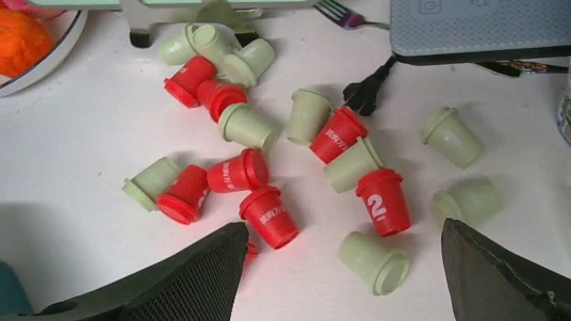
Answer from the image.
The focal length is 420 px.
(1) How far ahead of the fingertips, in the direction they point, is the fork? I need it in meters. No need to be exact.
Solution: 0.30
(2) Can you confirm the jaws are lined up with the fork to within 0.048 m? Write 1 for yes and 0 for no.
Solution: 0
